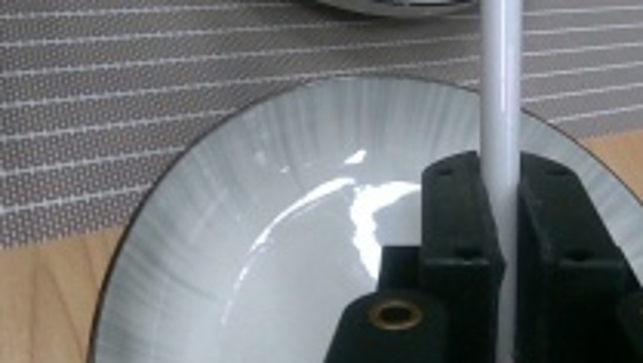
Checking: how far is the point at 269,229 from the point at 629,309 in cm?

They're about 15.0cm apart.

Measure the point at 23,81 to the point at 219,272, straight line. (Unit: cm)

I get 10.0cm.

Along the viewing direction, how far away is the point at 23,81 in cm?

Its depth is about 23.8cm.

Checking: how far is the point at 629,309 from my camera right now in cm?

6.6cm or so.

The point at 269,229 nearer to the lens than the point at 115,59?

yes

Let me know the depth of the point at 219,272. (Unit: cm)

Roughly 19.7cm.

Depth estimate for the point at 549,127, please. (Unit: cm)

About 22.3cm.

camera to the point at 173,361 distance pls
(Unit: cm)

It's roughly 18.1cm from the lens.

